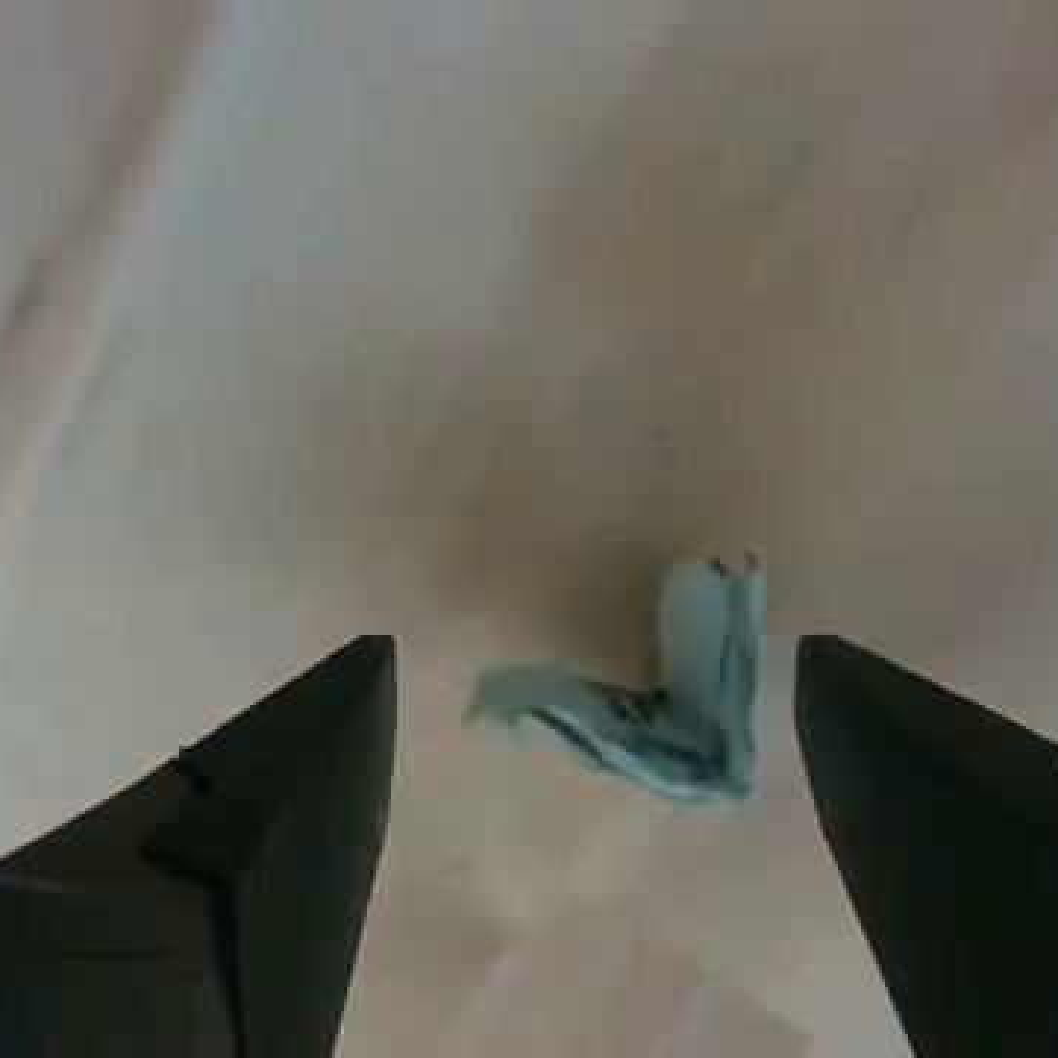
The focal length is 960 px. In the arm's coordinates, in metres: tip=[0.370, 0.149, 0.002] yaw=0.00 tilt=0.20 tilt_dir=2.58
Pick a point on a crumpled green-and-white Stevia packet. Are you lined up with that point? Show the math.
Crumpled green-and-white Stevia packet: pixel (645, 709)
Going straight down, the gripper lands at: (615, 686)
Error right in the picture ≈ 0.004 m
Error up in the picture ≈ -0.002 m
Picture right, in the arm's axes = (cos(yaw), sin(yaw)) = (cos(0.00), sin(0.00)) = (1.000, 0.000)
Picture up, in the arm's axes = (-sin(yaw), cos(yaw)) = (0.000, 1.000)
Move = error right * picture right + error up * picture up = 0.004 * (1.000, 0.000) + (-0.002) * (0.000, 1.000) = (0.004, -0.002) m
New position = tip + move = (0.370, 0.149) + (0.004, -0.002) = (0.374, 0.147) m
Length of the move = sqrt(0.004^2 + (-0.002)^2) = 0.004 m
Lined up (within 0.02 m)? 0.004 < 0.02, so yes
